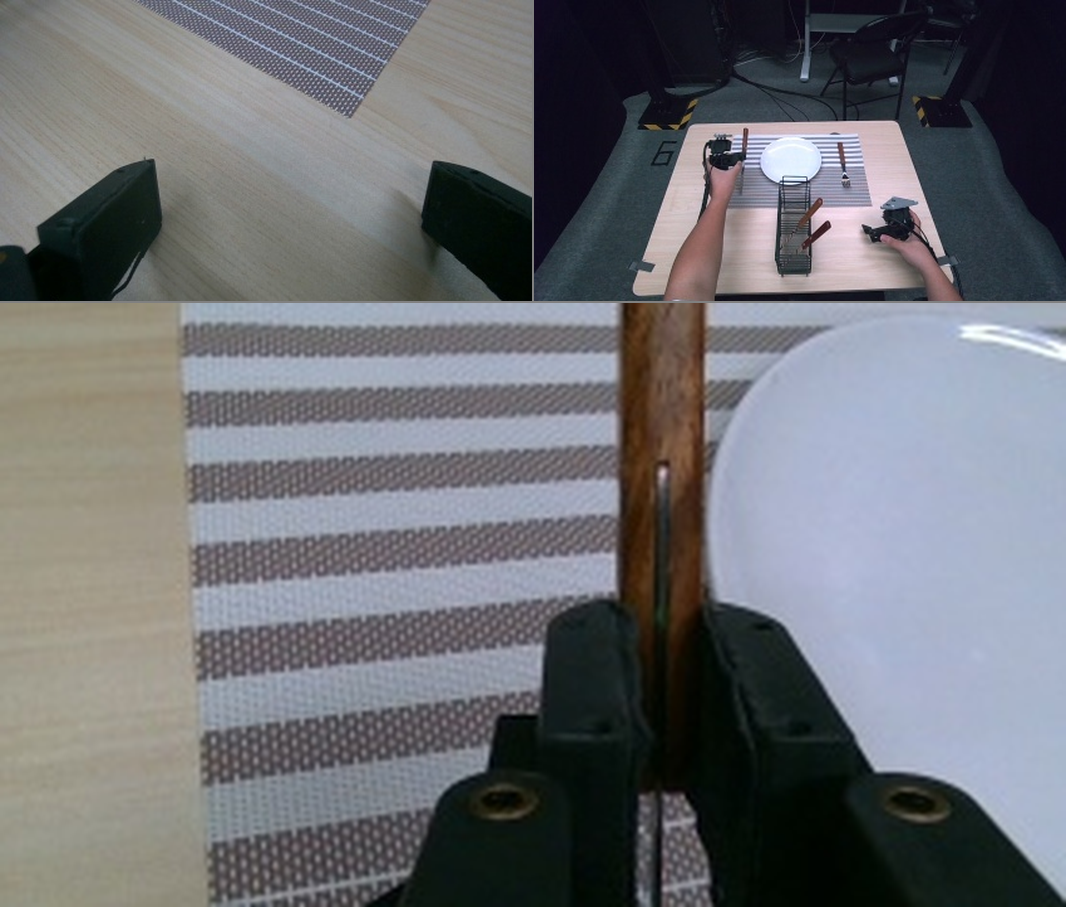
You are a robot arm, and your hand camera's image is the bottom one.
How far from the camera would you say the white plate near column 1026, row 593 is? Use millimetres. approximately 214 mm
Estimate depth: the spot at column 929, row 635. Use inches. approximately 8.0 in
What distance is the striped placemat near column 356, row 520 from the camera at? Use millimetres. approximately 202 mm
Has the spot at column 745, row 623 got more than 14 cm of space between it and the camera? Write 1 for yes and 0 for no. 0
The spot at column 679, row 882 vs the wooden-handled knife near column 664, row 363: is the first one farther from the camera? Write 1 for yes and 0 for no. 1
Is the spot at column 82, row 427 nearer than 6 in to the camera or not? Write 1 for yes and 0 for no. 0
